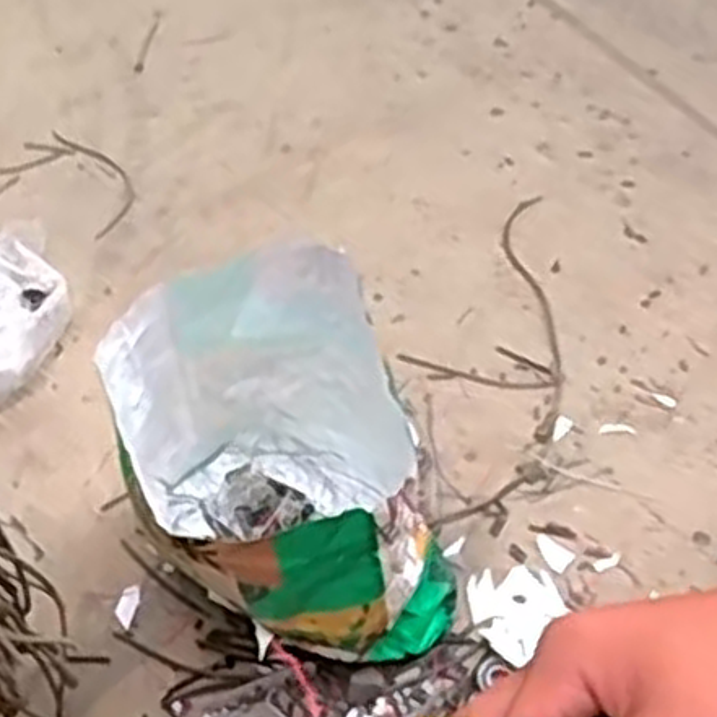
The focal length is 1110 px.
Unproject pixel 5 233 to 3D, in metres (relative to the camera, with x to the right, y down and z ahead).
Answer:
(-0.370, -0.130, 1.159)

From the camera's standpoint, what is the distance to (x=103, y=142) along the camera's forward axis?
4.225ft

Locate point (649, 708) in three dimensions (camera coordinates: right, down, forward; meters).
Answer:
(0.084, 0.101, 0.321)

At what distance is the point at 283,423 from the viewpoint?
3.078ft

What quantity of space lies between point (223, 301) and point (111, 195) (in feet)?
1.57

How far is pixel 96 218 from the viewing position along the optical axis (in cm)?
121.7

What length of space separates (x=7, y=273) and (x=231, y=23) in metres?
0.51

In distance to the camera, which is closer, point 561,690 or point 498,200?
point 561,690

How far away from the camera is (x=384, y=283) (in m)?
1.13

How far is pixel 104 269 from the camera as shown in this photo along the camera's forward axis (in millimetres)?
1176

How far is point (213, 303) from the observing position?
0.81 m

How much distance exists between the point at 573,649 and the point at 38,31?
132.1 centimetres

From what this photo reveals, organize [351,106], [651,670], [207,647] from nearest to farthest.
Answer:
[651,670], [207,647], [351,106]

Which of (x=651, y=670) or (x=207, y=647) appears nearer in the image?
(x=651, y=670)

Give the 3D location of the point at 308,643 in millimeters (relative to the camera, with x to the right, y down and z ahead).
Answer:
(-36, 200, 768)

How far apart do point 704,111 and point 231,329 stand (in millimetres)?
694

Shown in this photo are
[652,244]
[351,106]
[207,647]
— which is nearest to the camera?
[207,647]

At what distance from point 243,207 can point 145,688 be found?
576mm

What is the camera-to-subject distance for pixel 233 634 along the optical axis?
0.87 metres

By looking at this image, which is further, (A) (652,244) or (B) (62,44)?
(B) (62,44)

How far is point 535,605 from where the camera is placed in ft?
2.86

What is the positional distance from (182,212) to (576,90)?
0.48m

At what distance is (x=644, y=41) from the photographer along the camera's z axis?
1387 mm
